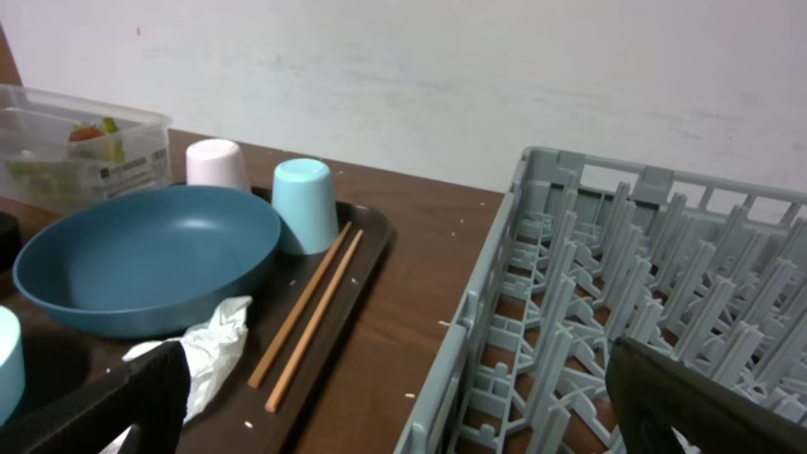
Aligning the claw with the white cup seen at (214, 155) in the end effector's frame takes 20.2 cm to the left and 4.3 cm down.
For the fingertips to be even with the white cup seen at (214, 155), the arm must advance 35.8 cm.
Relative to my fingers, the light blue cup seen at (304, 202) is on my left.
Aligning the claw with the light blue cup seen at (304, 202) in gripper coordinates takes 9.7 cm to the left and 7.7 cm down.
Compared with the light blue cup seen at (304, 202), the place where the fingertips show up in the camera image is lower.
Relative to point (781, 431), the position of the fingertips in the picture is higher.
